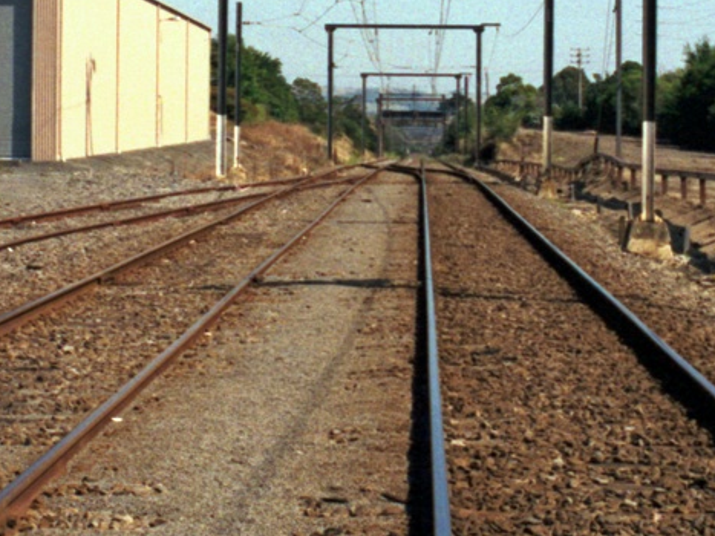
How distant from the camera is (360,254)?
20.4m

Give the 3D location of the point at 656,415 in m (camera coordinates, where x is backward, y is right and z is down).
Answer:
(-9.39, 1.92, 0.94)

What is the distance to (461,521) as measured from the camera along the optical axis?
679cm

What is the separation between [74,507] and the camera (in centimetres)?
702

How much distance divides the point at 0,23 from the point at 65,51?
2059mm

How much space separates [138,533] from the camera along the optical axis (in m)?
6.66

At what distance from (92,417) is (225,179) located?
33.1 metres

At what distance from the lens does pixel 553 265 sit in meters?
19.4

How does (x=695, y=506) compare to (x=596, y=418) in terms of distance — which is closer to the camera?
(x=695, y=506)

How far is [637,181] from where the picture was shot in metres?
38.9

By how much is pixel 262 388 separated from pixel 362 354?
173 cm

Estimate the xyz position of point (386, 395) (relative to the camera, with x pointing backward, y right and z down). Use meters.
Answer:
(-10.00, 0.20, 0.86)

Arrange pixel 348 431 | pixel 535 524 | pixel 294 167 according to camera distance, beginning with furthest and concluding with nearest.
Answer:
pixel 294 167, pixel 348 431, pixel 535 524

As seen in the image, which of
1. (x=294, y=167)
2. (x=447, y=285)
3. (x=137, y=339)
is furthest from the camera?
(x=294, y=167)

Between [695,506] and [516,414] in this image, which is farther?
[516,414]

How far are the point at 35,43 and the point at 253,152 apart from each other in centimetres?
2279

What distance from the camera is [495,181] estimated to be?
1978 inches

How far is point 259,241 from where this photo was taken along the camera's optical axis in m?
22.1

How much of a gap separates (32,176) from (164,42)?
94.4 feet

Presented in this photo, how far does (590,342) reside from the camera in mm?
12519

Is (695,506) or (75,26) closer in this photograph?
(695,506)

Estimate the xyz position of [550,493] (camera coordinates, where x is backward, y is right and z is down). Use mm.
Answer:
(-7347, 967, 1120)

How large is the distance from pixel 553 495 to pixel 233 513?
1.60 meters
